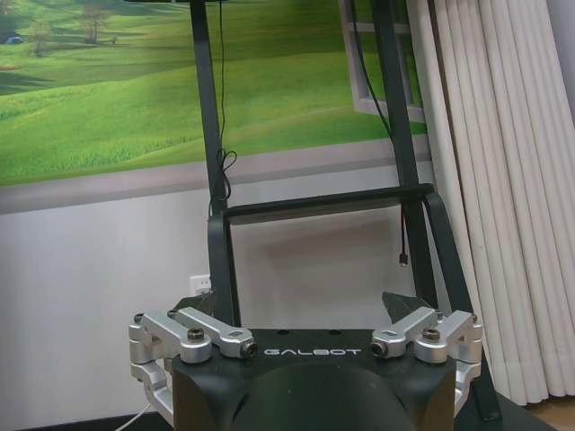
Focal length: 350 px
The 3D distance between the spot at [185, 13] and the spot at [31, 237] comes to 84.2 cm.
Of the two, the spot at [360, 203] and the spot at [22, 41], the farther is the spot at [22, 41].
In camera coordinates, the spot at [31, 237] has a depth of 105.0 cm.
